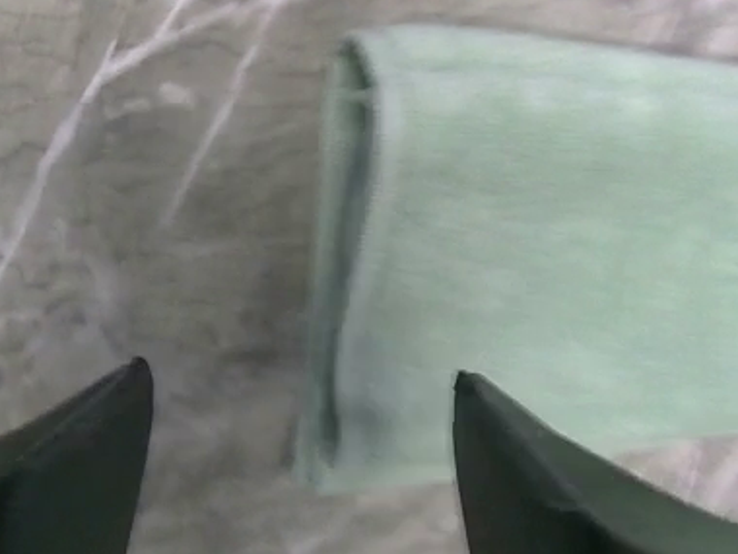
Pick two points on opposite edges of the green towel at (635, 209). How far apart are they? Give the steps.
Physical size ≈ 13.7 cm
Edges: (614, 451), (649, 52)
Apparent size = sqrt((649 - 614)^2 + (451 - 52)^2) = 401 px
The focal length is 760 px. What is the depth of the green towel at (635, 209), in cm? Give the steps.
Distance from the camera = focal length * physical size / apparent size = 760 * 13.7 / 401 = 26.0 cm
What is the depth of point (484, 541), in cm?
11.5
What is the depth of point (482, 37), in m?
0.209
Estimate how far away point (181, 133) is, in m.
0.182
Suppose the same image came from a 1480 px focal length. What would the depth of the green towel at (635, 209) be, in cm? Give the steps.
Distance from the camera = focal length * physical size / apparent size = 1480 * 13.7 / 401 = 50.6 cm
